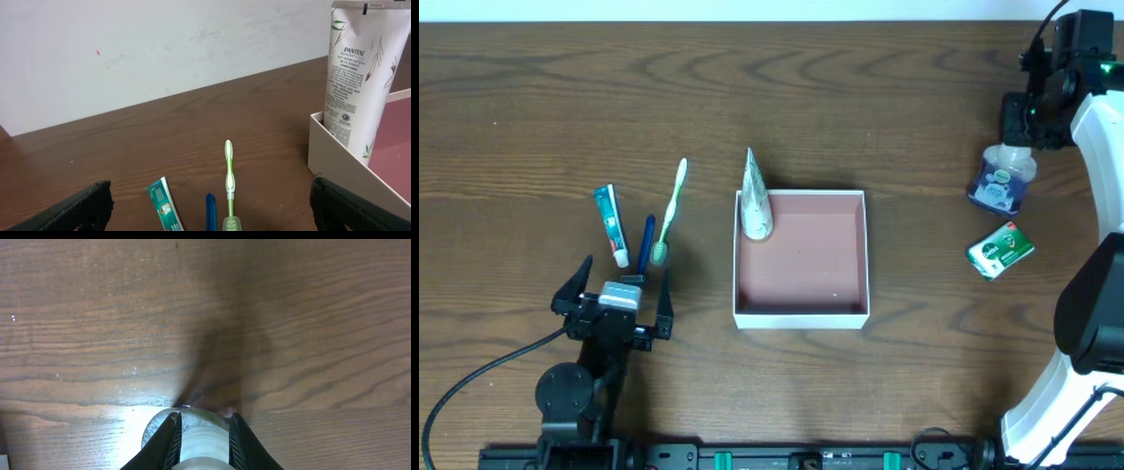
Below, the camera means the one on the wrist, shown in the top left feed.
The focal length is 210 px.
- To get the tool pointing straight at the toothpaste at <163, 209>, which way do I go and by how much, in centimetres?
= 5.8 to the left / 16.1 down
- how far ahead of the gripper tips is the toothpaste at <163, 209> along its axis
Give it in centimetres. Number only.
= 12.3
